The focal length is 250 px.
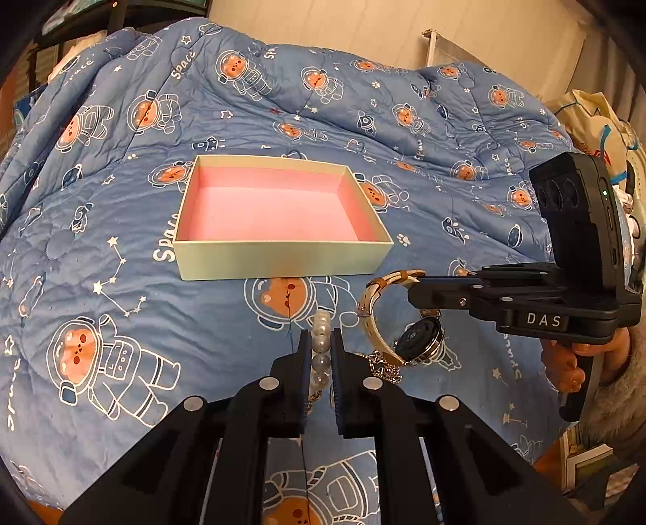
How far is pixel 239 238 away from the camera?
0.24 metres

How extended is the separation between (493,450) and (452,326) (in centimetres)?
22.3

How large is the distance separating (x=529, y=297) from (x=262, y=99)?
54.1cm

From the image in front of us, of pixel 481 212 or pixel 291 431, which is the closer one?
pixel 291 431

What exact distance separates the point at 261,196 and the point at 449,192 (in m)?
0.34

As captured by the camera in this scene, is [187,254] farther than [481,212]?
No

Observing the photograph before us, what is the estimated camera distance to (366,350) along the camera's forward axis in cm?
20.4

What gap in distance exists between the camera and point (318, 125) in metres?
0.48

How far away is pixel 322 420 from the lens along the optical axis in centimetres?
15.5

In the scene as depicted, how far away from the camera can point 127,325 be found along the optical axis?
15.0 centimetres

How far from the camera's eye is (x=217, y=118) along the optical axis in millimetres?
370

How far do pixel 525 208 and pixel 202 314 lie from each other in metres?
0.66

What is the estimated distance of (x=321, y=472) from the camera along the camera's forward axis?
126 mm

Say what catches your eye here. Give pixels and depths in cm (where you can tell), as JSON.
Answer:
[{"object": "watch", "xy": [417, 339], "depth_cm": 15.7}, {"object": "box", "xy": [282, 259], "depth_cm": 20.9}, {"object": "blue quilt", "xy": [121, 250], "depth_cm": 18.9}, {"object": "pearl bracelet", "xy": [321, 334]}]

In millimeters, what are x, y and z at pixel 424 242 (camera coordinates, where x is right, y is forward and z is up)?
(144, 327, 41)

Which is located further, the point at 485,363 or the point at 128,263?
the point at 485,363

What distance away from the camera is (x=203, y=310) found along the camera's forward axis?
0.18 m

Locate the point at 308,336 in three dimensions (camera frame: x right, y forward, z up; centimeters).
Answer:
(-0.6, 11.6, -3.1)
